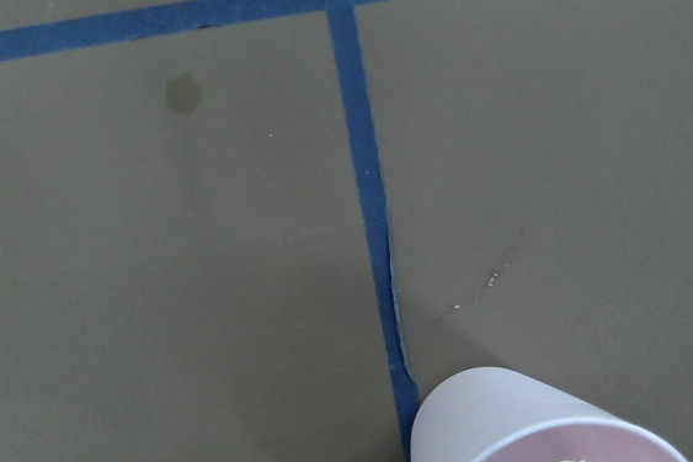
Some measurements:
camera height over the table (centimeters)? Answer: 21.4
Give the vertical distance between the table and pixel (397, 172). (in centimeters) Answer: 0.0
